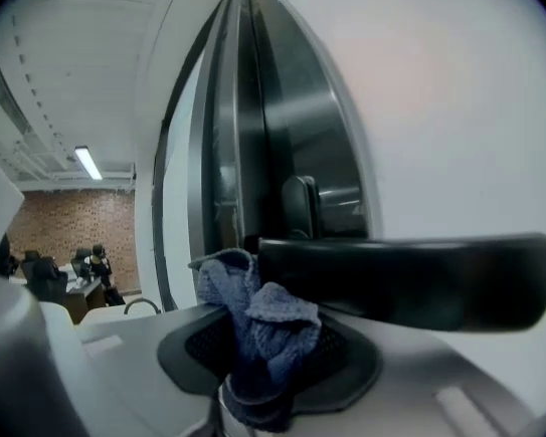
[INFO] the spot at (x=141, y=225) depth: 1.83 m
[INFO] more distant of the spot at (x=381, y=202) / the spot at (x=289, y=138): the spot at (x=289, y=138)
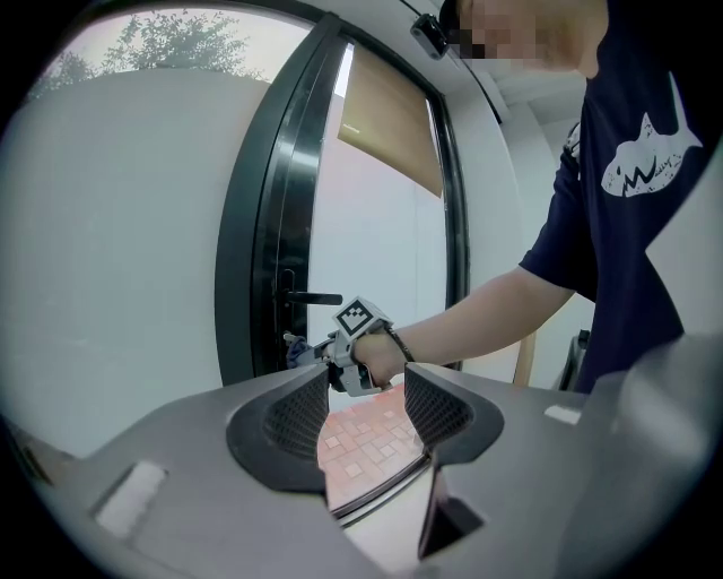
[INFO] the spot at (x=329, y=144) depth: 0.40 m
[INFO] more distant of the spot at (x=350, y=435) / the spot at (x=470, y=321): the spot at (x=350, y=435)
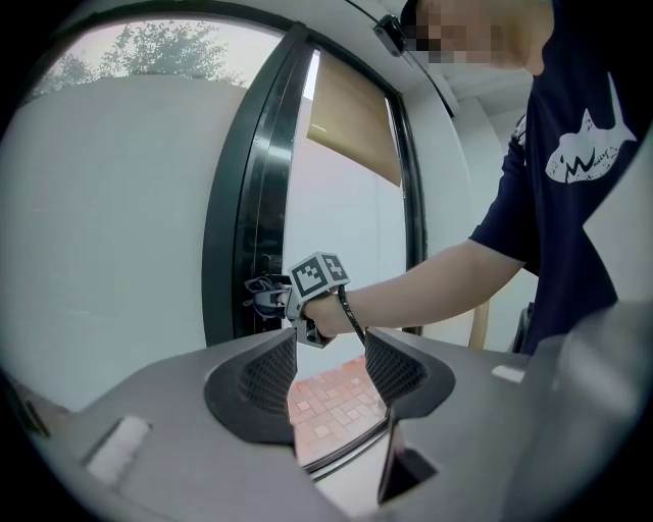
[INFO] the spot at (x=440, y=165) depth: 0.75 m
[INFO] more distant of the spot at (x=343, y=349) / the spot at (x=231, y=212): the spot at (x=343, y=349)
